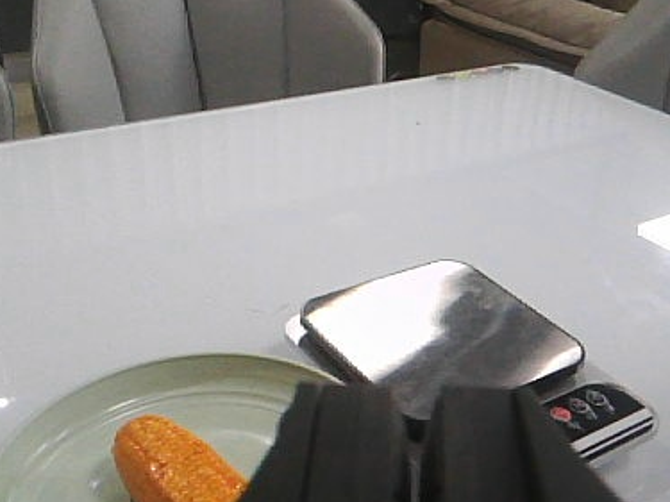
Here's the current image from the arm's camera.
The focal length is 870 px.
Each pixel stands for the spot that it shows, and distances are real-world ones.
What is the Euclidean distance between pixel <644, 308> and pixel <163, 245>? About 38 cm
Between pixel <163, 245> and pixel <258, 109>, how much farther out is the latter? About 30 cm
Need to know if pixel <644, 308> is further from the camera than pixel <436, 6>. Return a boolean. False
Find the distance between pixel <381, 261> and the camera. About 70 cm
